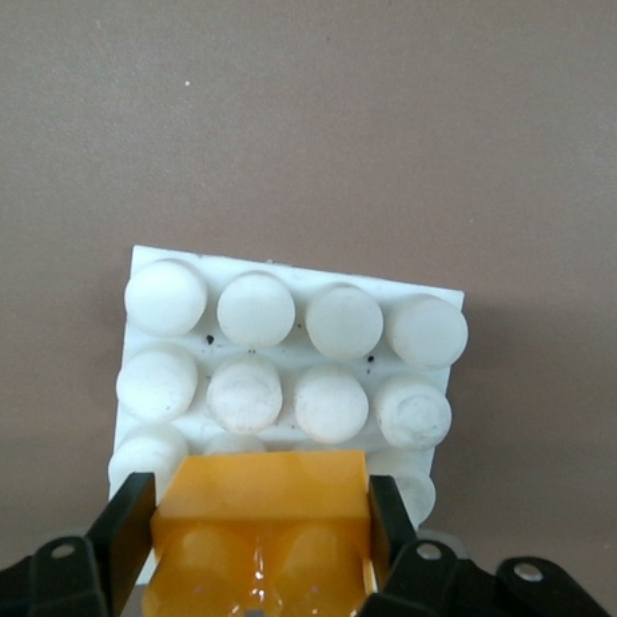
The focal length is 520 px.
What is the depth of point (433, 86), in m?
0.20
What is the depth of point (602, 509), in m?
0.23
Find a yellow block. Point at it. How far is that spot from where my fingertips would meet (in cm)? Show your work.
Where the fingertips would meet: at (261, 497), depth ≈ 16.4 cm
Yellow block: at (261, 530), depth ≈ 14.3 cm
Forward = object depth - fingertip depth = 14.3 - 16.4 = -2.1 cm
Right of the fingertips ≈ 0.1 cm
Down from the fingertips ≈ 0.1 cm
Straight-line distance = √(forward² + right² + down²) = √((-2.1)² + 0.1² + 0.1²) = 2.1 cm
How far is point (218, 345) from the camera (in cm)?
20.1
